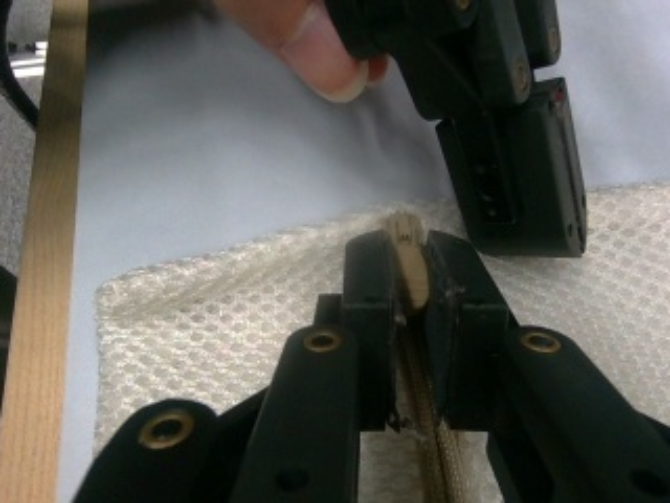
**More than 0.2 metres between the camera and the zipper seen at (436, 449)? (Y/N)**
N

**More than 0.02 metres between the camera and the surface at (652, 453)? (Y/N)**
Y

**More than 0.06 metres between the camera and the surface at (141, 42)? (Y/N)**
Y

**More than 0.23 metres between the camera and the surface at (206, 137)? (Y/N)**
N

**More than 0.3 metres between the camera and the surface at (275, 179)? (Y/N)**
N

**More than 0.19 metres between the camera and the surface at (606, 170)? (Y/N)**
N

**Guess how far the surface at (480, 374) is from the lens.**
Roughly 0.072 metres

